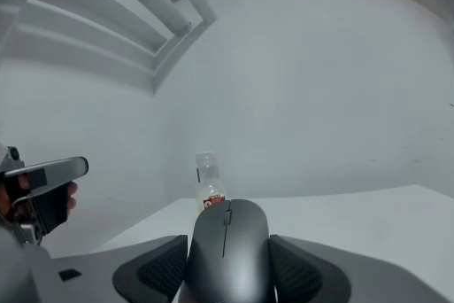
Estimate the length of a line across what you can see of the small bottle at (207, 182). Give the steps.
Actual size ≈ 4.4 cm
Opposite edges: (198, 183), (221, 182)
Apparent size = √((221 - 198)² + (183 - 182)²) = 23 px
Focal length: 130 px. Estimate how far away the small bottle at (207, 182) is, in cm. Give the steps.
Distance from the camera = focal length × actual size / apparent size = 130 × 4.4 / 23 = 24.9 cm
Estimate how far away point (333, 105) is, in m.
0.498
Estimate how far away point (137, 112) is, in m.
0.714
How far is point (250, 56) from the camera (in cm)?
57.8
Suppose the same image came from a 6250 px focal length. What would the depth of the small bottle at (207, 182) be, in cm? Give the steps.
Distance from the camera = focal length × actual size / apparent size = 6250 × 4.4 / 23 = 1195.7 cm
